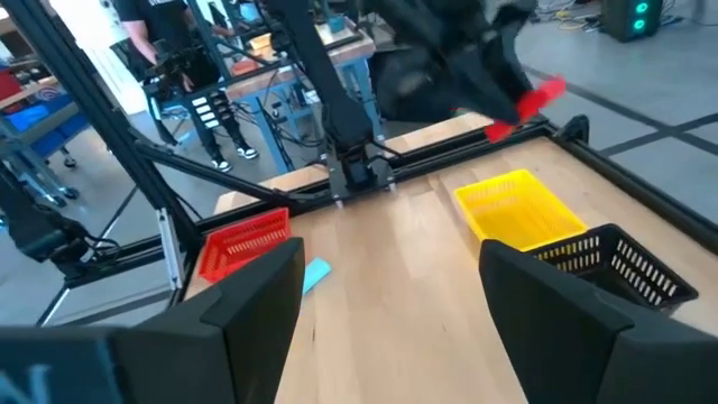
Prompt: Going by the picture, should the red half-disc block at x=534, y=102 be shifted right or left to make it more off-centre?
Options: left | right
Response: right

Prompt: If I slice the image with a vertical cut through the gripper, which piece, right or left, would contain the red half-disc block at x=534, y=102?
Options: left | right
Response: right

